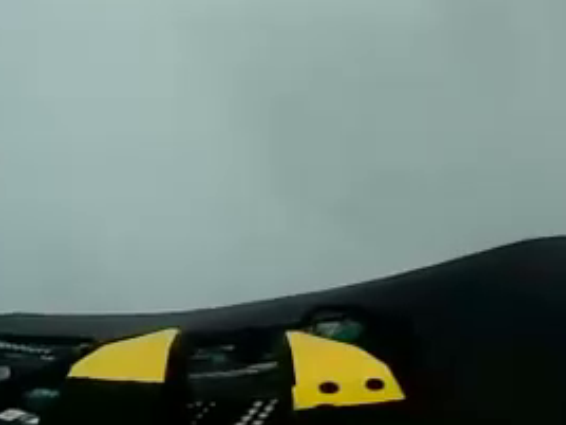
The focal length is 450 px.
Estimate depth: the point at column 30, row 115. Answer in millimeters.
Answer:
Maybe 811 millimetres.
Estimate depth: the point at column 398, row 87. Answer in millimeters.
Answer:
Maybe 568 millimetres.
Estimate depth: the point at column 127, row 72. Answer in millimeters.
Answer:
Maybe 713 millimetres.
